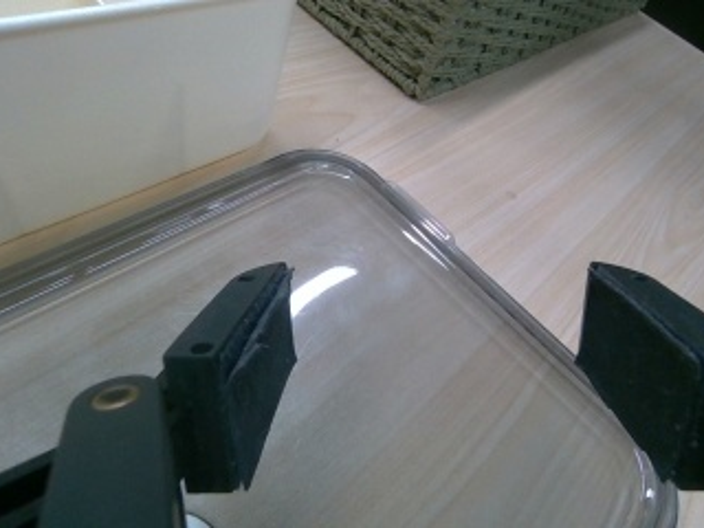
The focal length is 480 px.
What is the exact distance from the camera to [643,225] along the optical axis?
0.852 feet

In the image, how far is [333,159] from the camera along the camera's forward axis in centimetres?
22.7

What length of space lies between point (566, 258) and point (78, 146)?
20.7 centimetres

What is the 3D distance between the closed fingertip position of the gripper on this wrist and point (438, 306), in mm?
83

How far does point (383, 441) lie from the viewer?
156 millimetres

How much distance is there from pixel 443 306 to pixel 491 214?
2.65 inches

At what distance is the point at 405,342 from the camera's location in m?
0.180

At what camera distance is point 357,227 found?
207 mm

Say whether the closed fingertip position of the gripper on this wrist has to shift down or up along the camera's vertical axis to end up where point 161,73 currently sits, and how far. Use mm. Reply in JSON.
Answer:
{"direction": "up", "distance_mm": 67}

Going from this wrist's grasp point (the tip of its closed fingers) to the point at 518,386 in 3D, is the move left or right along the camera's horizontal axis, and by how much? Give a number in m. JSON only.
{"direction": "right", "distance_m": 0.045}

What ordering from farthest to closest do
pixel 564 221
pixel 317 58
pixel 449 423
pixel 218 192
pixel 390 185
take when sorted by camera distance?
pixel 317 58, pixel 564 221, pixel 390 185, pixel 218 192, pixel 449 423

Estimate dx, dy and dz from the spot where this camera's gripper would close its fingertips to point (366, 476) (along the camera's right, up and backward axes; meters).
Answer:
(-0.015, -0.059, -0.036)

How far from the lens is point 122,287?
16.7 centimetres

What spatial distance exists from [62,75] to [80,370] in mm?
83

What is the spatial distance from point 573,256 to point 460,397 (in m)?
0.107

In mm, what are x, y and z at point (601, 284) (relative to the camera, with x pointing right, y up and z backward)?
(49, -4, -90)

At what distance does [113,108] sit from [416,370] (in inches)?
5.16

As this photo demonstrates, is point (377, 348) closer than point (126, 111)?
No

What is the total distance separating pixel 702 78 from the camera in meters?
0.413

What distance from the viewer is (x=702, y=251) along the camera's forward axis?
0.259 m

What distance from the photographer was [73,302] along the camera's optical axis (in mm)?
160

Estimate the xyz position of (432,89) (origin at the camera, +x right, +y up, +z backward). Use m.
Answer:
(0.047, 0.102, -0.274)

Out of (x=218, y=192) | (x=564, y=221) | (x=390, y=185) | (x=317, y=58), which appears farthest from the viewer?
(x=317, y=58)

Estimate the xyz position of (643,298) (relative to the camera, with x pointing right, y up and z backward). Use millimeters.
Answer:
(52, -6, -81)

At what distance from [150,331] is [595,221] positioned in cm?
22.3

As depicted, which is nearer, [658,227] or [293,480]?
[293,480]

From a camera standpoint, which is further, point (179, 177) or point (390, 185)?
point (390, 185)
